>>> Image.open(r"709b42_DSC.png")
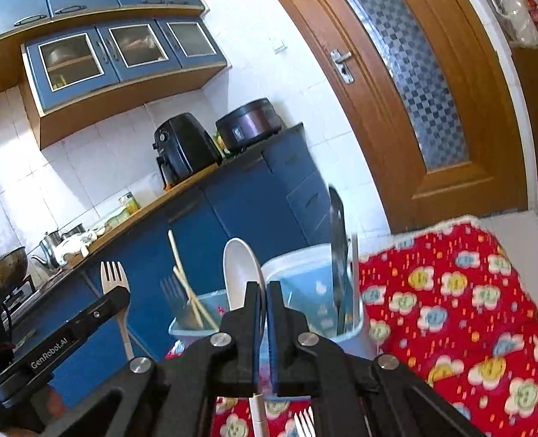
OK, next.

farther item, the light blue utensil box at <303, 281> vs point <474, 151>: point <474, 151>
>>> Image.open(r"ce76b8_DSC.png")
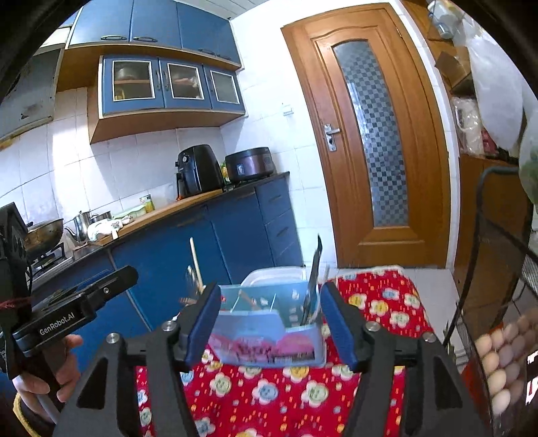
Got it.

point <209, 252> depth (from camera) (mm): 887
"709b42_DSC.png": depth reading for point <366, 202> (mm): 1421
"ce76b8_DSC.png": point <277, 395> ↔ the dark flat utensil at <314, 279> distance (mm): 184
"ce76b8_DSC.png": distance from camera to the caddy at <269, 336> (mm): 253
